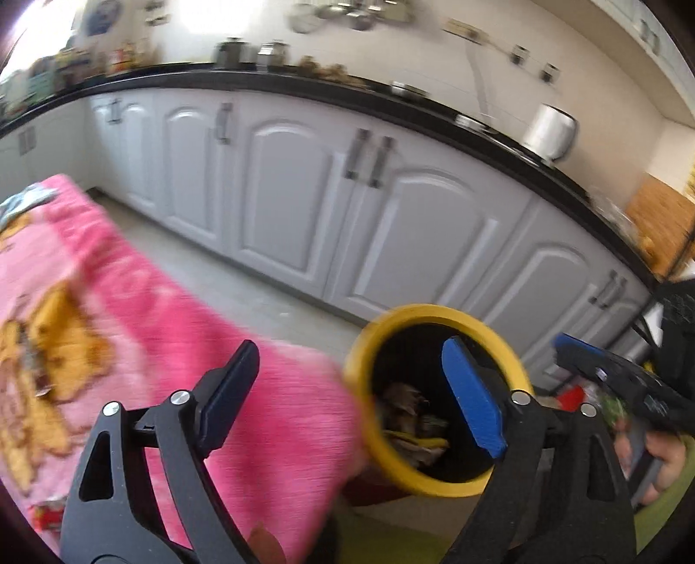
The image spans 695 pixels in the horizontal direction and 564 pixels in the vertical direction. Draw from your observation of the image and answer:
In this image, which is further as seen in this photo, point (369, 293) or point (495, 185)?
point (369, 293)

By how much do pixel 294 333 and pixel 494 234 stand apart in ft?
2.251

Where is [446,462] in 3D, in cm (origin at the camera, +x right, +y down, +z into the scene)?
(17.1, 32.2, 35.7)

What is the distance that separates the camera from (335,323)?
948mm

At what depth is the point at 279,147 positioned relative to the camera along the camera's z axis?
0.617 m

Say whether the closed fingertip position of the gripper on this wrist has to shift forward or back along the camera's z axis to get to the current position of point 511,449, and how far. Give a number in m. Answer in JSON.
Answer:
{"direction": "back", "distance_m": 0.079}

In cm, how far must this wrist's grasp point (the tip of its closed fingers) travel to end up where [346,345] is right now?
79.3

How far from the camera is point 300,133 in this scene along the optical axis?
580 mm

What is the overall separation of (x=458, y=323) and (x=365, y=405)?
0.204 meters

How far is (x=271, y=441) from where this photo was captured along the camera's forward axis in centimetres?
15.6

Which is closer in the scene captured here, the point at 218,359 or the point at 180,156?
the point at 218,359

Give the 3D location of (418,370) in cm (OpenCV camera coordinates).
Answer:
(12.5, 16.7, 44.3)

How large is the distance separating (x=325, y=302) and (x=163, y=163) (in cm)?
82.0

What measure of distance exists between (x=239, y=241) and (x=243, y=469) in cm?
82.8

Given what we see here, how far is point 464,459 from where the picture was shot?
0.316 meters

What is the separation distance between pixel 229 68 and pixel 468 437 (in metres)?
1.528

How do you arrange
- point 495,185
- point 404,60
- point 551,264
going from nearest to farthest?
point 495,185 → point 551,264 → point 404,60

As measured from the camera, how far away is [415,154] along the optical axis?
530 mm

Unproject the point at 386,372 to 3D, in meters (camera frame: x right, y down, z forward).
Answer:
(0.070, 0.172, 0.451)

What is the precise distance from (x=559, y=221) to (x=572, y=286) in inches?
8.49

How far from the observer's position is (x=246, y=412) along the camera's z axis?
16.5 cm

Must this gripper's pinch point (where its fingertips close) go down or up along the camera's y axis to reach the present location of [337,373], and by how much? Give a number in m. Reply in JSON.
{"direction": "down", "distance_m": 0.053}

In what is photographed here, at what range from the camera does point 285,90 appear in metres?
0.509

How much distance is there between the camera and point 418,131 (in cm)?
49.2

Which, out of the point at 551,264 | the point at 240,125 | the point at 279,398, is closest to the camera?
the point at 279,398

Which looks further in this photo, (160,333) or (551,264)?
(551,264)

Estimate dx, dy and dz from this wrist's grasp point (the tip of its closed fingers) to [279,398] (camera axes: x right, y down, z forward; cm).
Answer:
(-5.1, 5.8, 5.3)
